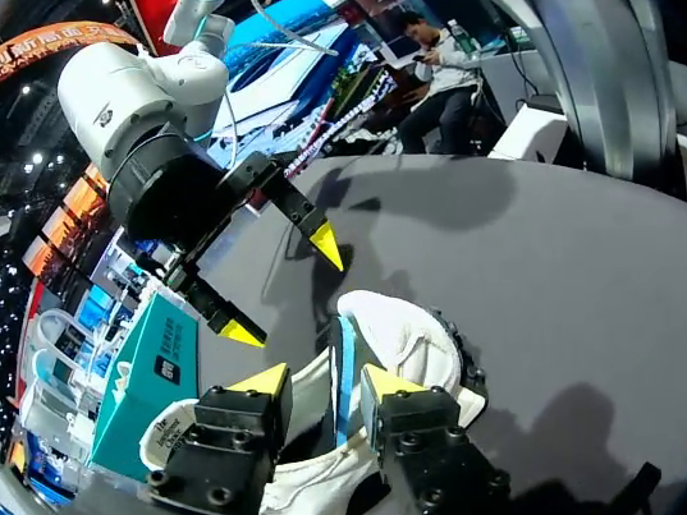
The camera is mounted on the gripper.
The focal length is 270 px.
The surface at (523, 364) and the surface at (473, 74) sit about 1726 millimeters from each other.
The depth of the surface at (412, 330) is 133 millimeters.
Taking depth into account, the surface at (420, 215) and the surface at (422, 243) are 55 millimeters apart.
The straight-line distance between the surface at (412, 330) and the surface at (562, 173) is 275 millimeters.
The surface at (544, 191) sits 234 millimeters from the camera.
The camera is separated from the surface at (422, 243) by 313 millimeters.
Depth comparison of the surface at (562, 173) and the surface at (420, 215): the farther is the surface at (420, 215).
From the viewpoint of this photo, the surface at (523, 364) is 157 millimeters away.
